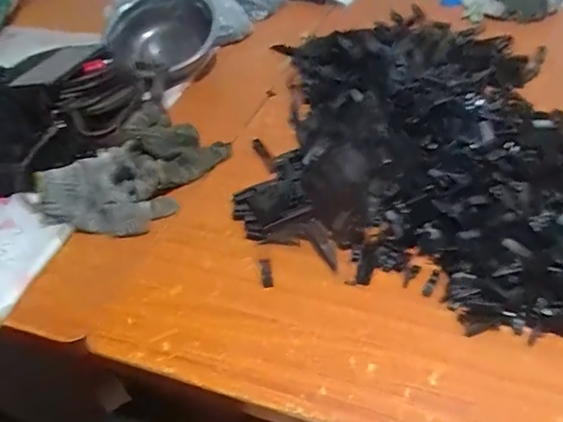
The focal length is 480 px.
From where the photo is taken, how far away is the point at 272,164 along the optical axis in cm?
65.9

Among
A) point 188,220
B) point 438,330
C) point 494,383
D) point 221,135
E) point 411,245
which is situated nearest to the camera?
point 494,383

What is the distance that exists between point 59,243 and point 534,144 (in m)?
0.578

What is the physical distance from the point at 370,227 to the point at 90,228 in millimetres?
333

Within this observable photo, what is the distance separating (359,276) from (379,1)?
0.770m

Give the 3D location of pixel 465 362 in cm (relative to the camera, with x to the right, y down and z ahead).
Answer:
(17.4, 14.3, 44.1)

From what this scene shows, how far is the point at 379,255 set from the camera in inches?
20.97

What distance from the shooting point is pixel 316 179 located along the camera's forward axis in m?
0.605

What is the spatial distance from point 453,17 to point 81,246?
0.852 metres

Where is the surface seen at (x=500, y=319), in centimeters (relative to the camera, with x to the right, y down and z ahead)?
(21.7, 10.8, 46.1)

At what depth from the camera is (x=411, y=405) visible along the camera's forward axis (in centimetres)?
41.0

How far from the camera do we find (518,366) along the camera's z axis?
0.431 meters

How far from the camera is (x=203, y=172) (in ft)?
2.177

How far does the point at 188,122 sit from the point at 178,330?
35.6cm

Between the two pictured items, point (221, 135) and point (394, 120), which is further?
point (221, 135)

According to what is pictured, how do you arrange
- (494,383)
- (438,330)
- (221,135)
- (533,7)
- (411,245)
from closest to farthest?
(494,383) < (438,330) < (411,245) < (221,135) < (533,7)

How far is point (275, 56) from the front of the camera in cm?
90.0

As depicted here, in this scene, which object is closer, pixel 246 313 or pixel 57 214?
pixel 246 313

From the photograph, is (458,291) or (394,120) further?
(394,120)

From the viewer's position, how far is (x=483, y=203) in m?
0.513

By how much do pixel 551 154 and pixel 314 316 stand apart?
337 millimetres

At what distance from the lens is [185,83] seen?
2.779 ft

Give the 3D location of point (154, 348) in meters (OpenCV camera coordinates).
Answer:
(-0.122, 0.133, 0.473)
